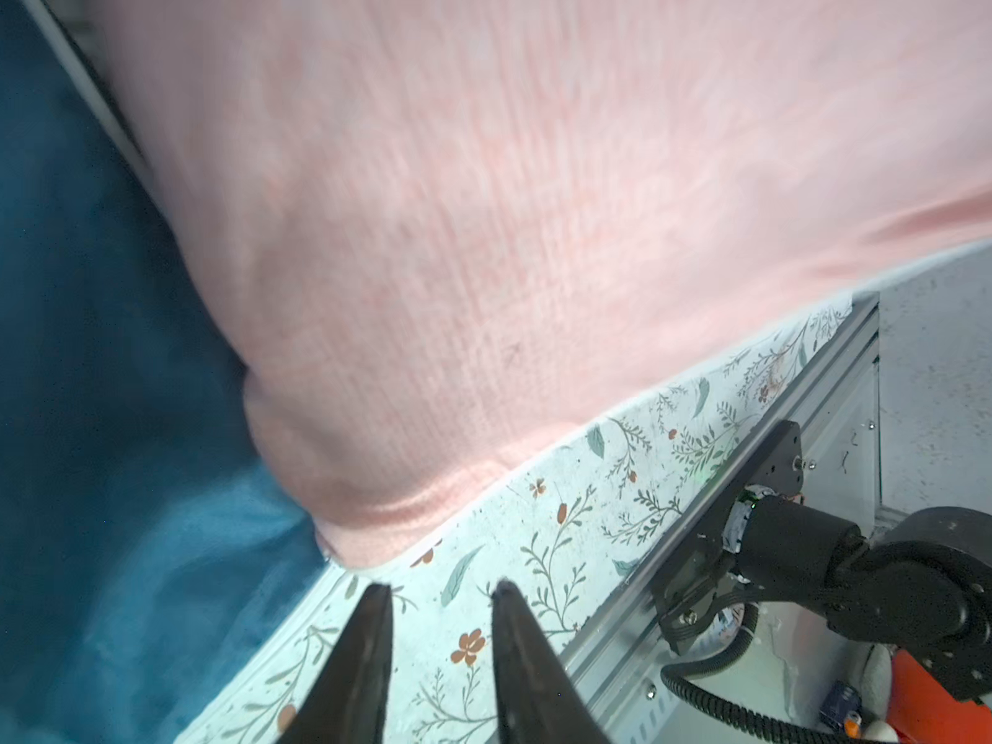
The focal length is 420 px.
**Question:** Estimate the distance between the fingertips and the spot at (14, 386). Measure in centimeters.
**Answer:** 11.6 centimetres in a straight line.

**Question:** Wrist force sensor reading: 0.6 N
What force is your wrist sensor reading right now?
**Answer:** 0.6 N

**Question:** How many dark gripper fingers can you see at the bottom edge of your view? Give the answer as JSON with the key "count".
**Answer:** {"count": 2}

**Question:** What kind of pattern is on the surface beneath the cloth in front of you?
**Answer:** A floral and leaf pattern

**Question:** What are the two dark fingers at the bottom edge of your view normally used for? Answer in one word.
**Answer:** Gripping

